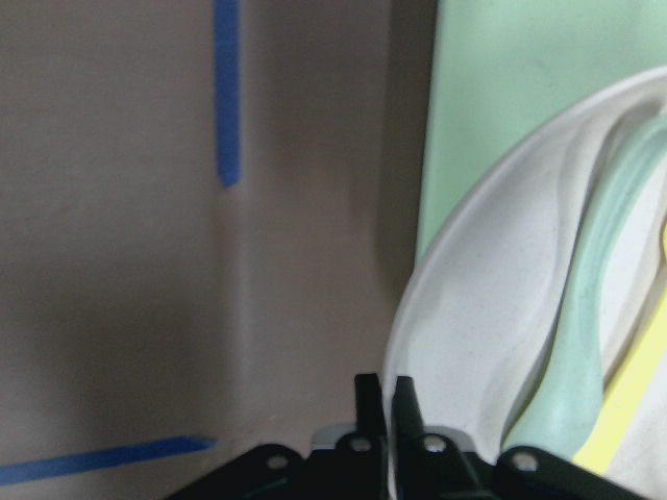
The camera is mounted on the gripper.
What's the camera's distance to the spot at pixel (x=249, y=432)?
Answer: 0.254 metres
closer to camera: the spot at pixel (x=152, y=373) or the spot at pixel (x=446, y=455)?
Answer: the spot at pixel (x=446, y=455)
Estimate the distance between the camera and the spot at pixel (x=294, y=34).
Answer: 0.206 metres
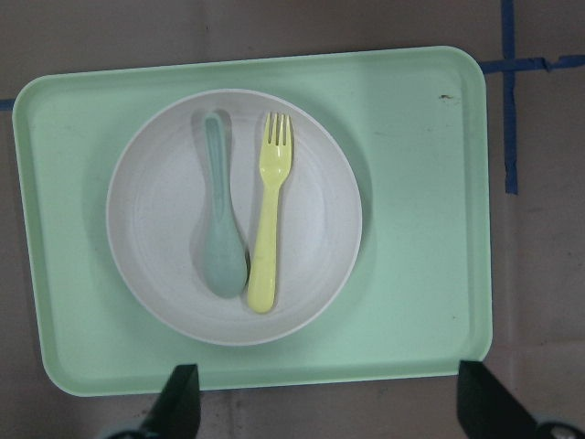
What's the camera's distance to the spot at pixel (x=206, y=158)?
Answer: 0.345 metres
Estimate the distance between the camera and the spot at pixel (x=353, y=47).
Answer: 0.339 metres
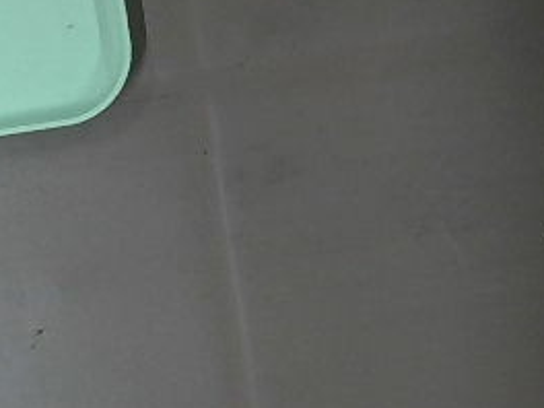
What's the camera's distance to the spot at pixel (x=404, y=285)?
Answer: 0.472 metres
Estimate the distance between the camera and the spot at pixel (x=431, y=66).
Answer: 0.456 metres
